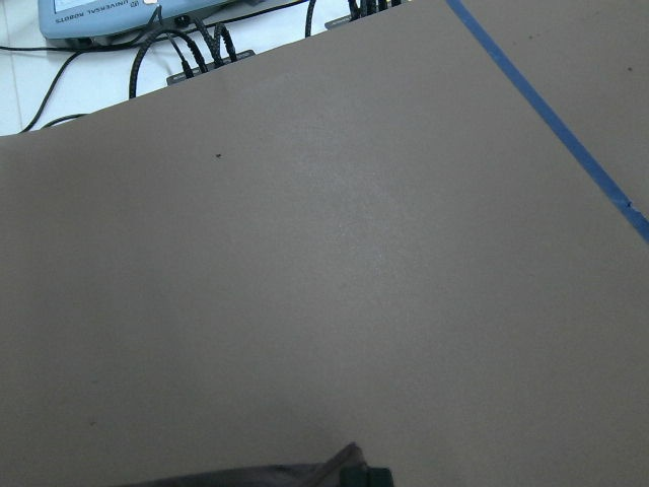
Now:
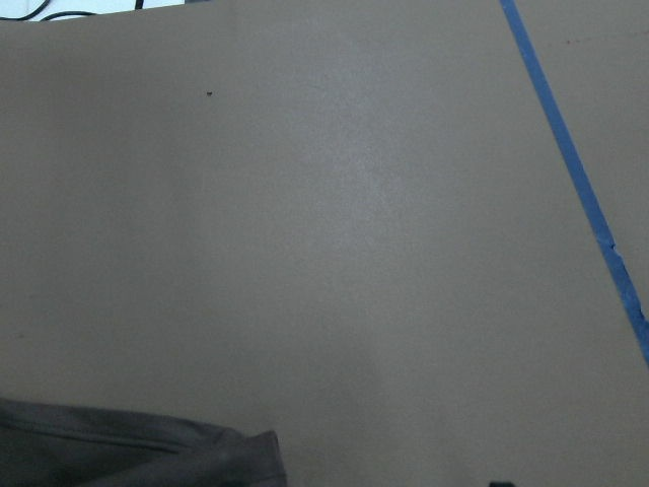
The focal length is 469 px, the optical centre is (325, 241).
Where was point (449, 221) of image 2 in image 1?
[472, 217]
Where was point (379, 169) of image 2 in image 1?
[393, 186]
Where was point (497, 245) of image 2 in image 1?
[522, 228]
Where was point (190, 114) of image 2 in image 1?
[205, 177]
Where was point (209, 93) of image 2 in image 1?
[218, 155]
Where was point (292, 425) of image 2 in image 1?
[379, 445]
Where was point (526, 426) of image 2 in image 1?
[604, 390]
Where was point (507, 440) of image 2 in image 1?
[590, 409]
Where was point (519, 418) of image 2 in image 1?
[595, 384]
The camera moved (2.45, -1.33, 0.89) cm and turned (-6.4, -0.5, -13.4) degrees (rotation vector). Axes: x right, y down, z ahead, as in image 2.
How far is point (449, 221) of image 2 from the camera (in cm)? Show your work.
In image 1: (472, 217)
Lens distortion: small
Corrected for the turn = (472, 217) rotated by (6.4, 0.5, 13.4) degrees = (485, 200)
Disparity in x = 485 - 449 = 36 px
Pixels from centre = 485 - 325 = 160 px
Depth = (focal length * move right - pixels from centre * move ahead) / disparity = (469 * 2.45 - 160 * 0.89) / 36 = (1149.05 - 142.4) / 36 = 1006.65 / 36 = 28.0 cm
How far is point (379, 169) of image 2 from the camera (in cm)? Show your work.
In image 1: (393, 186)
Lens distortion: small
Corrected for the turn = (393, 186) rotated by (6.4, 0.5, 13.4) degrees = (416, 151)
Disparity in x = 416 - 379 = 37 px
Pixels from centre = 416 - 325 = 91 px
Depth = (focal length * move right - pixels from centre * move ahead) / disparity = (469 * 2.45 - 91 * 0.89) / 37 = (1149.05 - 80.99) / 37 = 1068.06 / 37 = 28.9 cm
